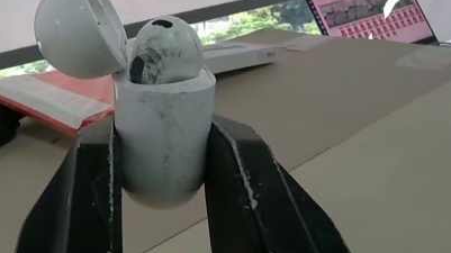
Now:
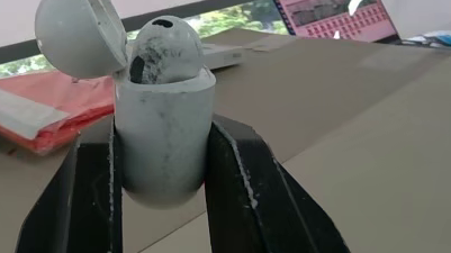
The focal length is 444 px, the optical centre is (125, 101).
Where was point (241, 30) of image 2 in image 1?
[273, 31]
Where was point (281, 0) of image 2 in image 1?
[314, 1]
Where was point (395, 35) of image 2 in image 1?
[432, 37]
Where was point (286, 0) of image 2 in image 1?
[319, 1]
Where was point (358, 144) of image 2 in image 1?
[393, 139]
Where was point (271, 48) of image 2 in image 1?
[306, 48]
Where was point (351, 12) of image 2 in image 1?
[386, 14]
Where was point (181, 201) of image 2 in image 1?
on the gripper
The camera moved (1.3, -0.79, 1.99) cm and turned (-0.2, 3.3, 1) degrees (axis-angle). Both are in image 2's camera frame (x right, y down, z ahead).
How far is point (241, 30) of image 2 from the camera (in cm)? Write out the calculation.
In image 1: (273, 31)
Lens distortion: small
With the camera's turn undone = (273, 31) rotated by (0.2, -3.3, -1) degrees = (244, 28)
Disparity in x = 244 − 241 = 3 px, too small to triangulate
Depth ≈ 79.4 cm
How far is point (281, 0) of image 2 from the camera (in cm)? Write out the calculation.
In image 1: (314, 1)
Lens distortion: small
With the camera's turn undone = (314, 1) rotated by (0.2, -3.3, -1) degrees = (283, -1)
Disparity in x = 283 − 281 = 2 px, too small to triangulate
Depth ≈ 100.1 cm
